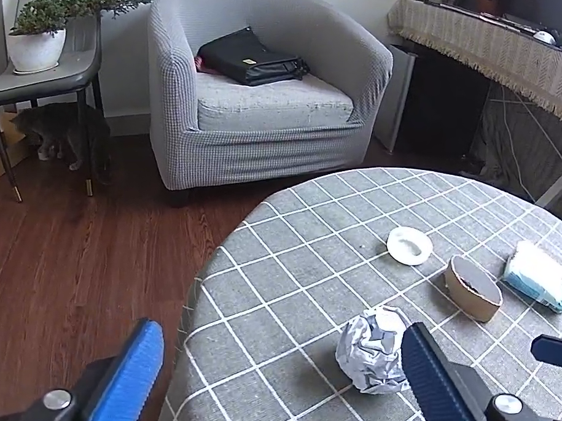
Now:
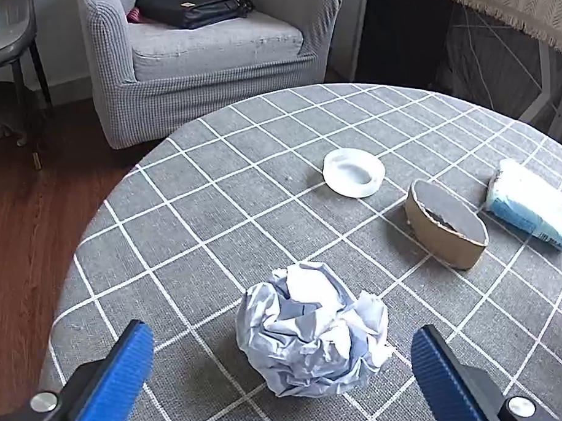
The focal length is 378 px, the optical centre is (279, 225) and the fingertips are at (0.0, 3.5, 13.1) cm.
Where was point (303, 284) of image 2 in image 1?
[385, 319]
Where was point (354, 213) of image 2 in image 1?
[409, 276]
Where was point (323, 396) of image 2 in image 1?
[390, 393]
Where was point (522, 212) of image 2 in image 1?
[530, 283]
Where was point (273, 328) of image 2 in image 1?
[366, 345]
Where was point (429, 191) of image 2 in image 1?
[462, 264]
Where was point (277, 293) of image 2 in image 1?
[368, 324]
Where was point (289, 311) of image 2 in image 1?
[375, 335]
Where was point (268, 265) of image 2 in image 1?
[350, 308]
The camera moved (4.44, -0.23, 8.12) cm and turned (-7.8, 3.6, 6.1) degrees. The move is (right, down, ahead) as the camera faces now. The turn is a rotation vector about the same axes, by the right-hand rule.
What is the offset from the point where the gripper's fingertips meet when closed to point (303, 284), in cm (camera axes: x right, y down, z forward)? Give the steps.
Match in image 1: (385, 319)
Lens distortion: too large to triangulate
Depth ~ 14.0 cm
Right of the camera = (x - centre x) * depth / focal length = (303 - 279) * 14.0 / 378 = 0.9 cm
Down from the camera = (y - centre y) * depth / focal length = (284 - 225) * 14.0 / 378 = 2.2 cm
Offset = (right, down, depth) - fingertips = (0.9, 2.2, 14.0) - (0.0, 3.5, 13.1) = (0.9, -1.3, 0.9) cm
Between the fingers? maybe
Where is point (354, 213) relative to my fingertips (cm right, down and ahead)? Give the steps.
Match in image 1: (409, 276)
Lens distortion: too large to triangulate
Depth ~ 22.5 cm
Right of the camera = (x - centre x) * depth / focal length = (354 - 279) * 22.5 / 378 = 4.5 cm
Down from the camera = (y - centre y) * depth / focal length = (213 - 225) * 22.5 / 378 = -0.7 cm
Offset = (right, down, depth) - fingertips = (4.5, -0.7, 22.5) - (0.0, 3.5, 13.1) = (4.5, -4.2, 9.4) cm
Between the fingers? no
